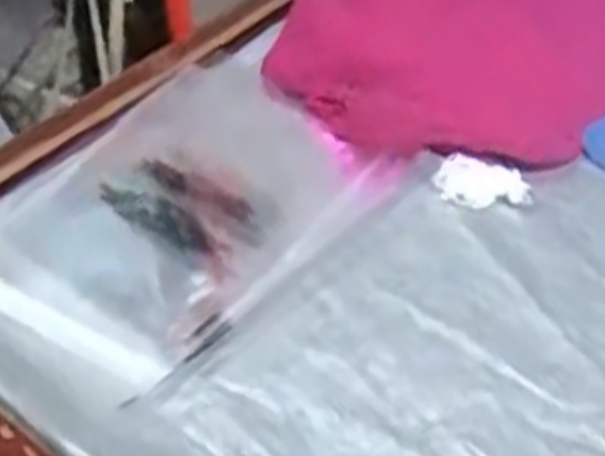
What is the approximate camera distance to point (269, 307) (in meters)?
0.469

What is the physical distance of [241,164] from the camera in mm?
540

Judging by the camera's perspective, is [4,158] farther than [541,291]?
Yes

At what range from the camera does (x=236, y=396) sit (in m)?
0.437

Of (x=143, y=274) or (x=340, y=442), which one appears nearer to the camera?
(x=340, y=442)

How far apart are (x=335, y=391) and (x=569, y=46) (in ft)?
0.865

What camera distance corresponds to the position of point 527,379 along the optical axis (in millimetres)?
438

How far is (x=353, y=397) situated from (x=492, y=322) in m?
0.070

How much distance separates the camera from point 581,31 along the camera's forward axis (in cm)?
61.1

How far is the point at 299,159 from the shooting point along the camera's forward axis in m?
0.540

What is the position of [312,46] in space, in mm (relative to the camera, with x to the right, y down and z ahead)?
(5, -96, 595)

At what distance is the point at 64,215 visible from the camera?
20.09 inches

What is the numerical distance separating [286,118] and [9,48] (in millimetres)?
971

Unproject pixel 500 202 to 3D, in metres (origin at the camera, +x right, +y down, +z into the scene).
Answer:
(0.090, -0.011, 0.512)

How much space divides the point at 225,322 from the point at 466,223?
120 millimetres

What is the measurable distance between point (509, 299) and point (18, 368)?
0.673 feet

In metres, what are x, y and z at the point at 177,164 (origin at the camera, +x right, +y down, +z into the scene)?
(-0.060, -0.030, 0.540)

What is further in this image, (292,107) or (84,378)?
(292,107)

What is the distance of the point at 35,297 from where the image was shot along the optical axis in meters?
0.475

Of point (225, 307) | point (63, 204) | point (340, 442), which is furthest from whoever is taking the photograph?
point (63, 204)

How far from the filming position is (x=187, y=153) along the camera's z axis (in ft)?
1.784

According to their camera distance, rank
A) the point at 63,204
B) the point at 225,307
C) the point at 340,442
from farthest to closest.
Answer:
the point at 63,204 > the point at 225,307 > the point at 340,442

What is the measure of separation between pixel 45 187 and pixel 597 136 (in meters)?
0.264
